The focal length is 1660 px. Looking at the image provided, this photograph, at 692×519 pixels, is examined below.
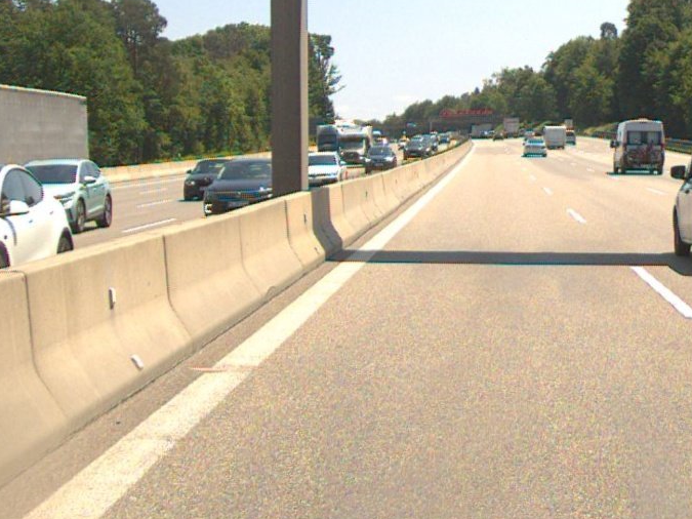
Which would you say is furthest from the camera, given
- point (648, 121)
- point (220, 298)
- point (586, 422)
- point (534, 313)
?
point (648, 121)

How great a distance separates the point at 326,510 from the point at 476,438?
70.5 inches

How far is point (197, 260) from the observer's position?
43.6 ft

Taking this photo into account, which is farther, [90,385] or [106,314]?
[106,314]

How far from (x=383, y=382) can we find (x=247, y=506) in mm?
3611

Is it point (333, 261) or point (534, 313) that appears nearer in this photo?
point (534, 313)

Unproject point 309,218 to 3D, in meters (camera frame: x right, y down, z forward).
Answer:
(-0.45, -0.49, 20.95)

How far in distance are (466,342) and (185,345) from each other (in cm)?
227

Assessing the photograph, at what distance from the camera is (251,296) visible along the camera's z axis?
1498 centimetres

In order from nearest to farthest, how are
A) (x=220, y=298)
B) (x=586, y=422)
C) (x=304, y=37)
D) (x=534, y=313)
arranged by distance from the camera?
(x=586, y=422)
(x=220, y=298)
(x=534, y=313)
(x=304, y=37)

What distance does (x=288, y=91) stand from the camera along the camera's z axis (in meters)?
24.9

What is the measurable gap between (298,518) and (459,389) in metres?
3.66

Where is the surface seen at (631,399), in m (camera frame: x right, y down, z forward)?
(1.70, 0.80, 9.85)

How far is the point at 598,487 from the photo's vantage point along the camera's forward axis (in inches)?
289

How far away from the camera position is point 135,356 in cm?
1049

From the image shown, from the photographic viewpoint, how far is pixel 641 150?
7691 cm

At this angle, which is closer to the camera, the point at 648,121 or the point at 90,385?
the point at 90,385

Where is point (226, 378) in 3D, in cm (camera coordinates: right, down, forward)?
(-75, 72, 1078)

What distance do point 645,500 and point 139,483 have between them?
223 cm

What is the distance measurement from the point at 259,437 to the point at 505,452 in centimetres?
131

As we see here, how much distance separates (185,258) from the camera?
1280 cm

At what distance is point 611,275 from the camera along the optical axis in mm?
18953

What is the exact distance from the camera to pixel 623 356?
38.7 ft
